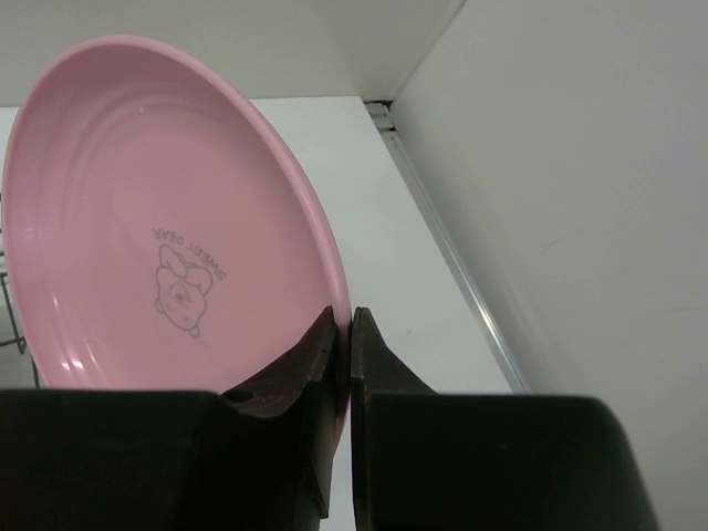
Please report the distance between the lens and the pink plate at (155, 210).
A: 118 millimetres
B: 183 millimetres
B: 183 millimetres
By how much does the camera's distance to pixel (61, 30) exceed its distance to pixel (69, 314)?
A: 54 millimetres
B: 187 millimetres
C: 349 millimetres
D: 100 millimetres
B: 187 millimetres
If you stretched a string from pixel (613, 159) straight to the pink plate at (155, 210), how long would it be?
A: 75 millimetres
B: 140 millimetres
C: 494 millimetres
D: 263 millimetres
C: 494 millimetres
Estimate the real-world distance between pixel (435, 126) and pixel (632, 345).
A: 813 millimetres
B: 419 millimetres
C: 1576 millimetres
B: 419 millimetres
